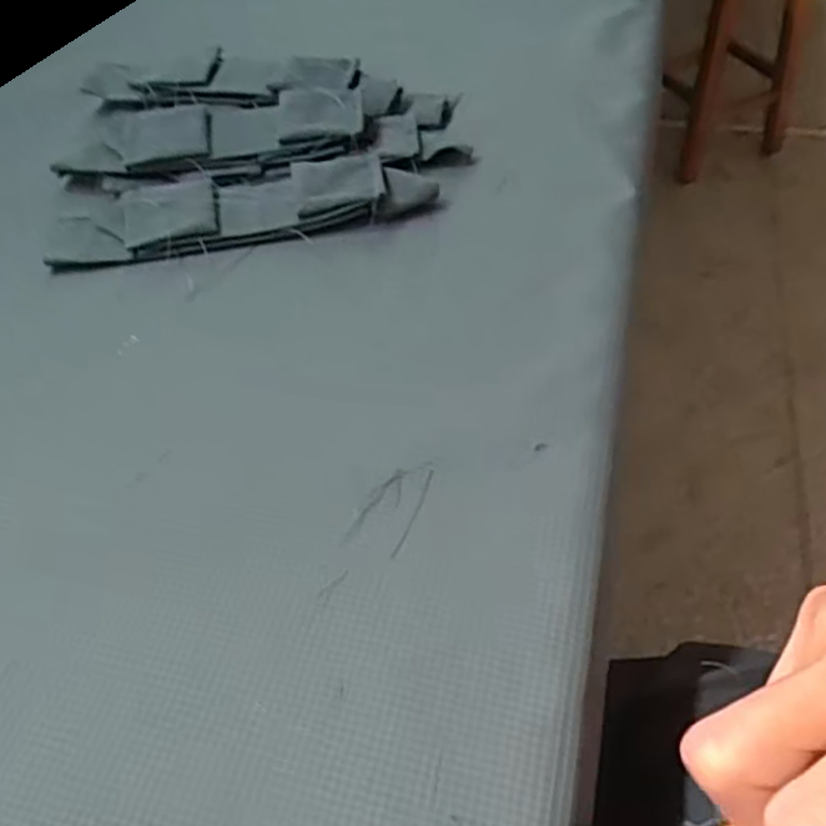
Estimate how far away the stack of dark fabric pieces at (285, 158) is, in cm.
54.0
